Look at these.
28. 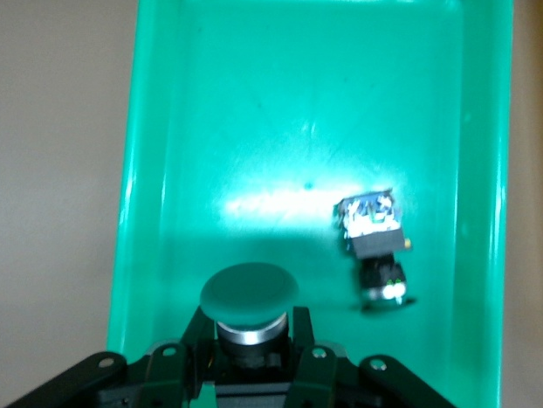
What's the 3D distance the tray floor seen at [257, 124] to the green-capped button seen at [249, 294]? 15.0 cm
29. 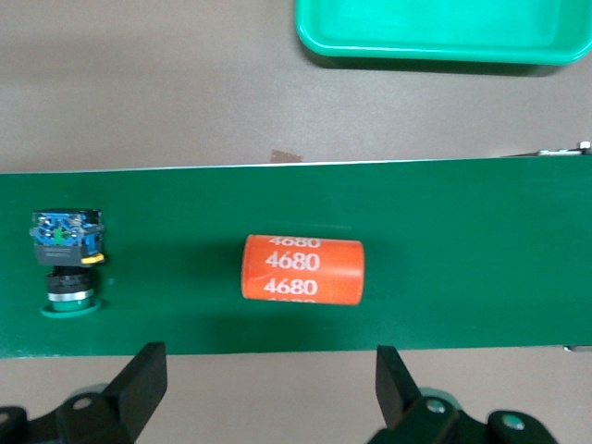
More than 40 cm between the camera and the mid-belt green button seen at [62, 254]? no
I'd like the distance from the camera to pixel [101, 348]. 28.6 cm
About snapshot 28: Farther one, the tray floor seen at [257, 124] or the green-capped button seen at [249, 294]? the tray floor
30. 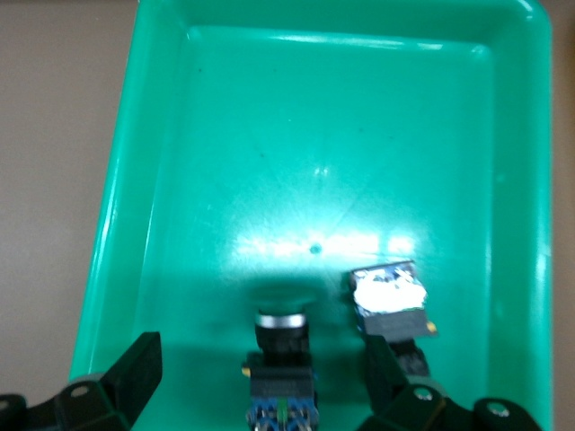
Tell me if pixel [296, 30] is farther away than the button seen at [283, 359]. yes
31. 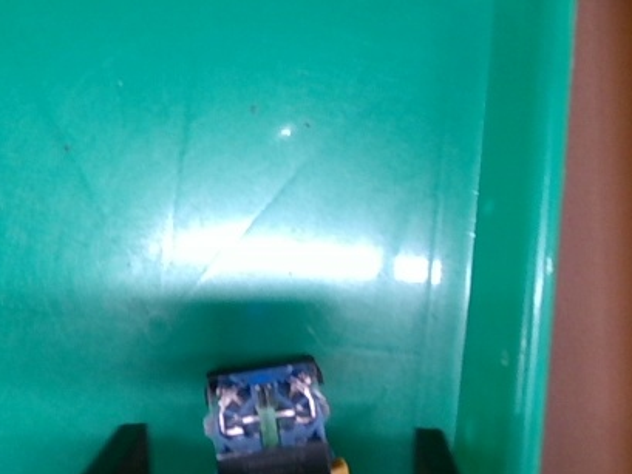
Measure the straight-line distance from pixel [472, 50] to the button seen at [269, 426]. 15.1 cm
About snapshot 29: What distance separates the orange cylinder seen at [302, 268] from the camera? 22.6 cm
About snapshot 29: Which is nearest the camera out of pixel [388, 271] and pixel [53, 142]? pixel [388, 271]
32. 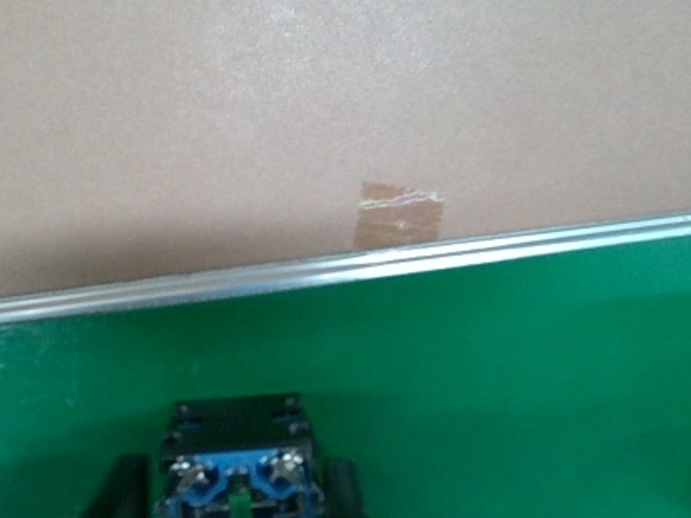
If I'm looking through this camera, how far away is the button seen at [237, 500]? 13.2 cm
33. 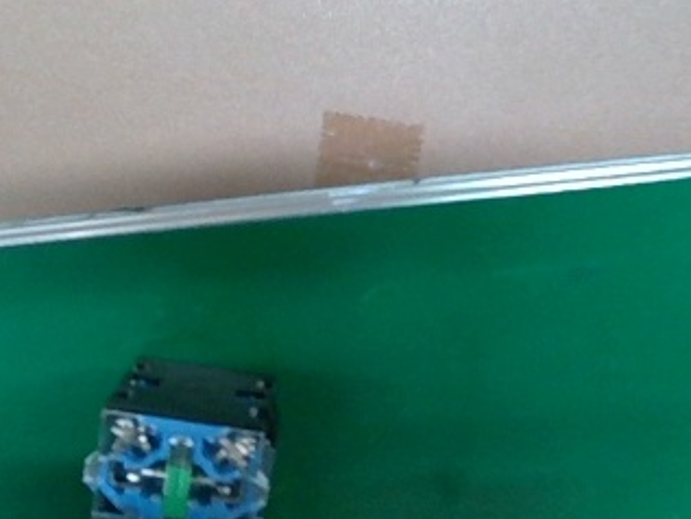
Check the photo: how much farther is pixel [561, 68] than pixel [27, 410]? 4.5 cm
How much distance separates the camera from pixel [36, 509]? 20.0 cm
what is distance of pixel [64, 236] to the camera 18.5 cm
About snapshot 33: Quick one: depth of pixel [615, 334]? 18.6 cm
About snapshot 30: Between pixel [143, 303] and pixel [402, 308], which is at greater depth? pixel [143, 303]
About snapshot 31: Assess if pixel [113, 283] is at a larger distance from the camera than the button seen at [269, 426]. yes
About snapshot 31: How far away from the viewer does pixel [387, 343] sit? 20.8 cm
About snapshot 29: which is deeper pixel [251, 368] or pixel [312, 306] pixel [251, 368]
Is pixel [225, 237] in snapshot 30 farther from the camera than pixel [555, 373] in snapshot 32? yes
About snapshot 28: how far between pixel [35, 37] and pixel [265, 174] 20.8 cm
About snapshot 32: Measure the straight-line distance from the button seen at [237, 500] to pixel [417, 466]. 5.7 cm
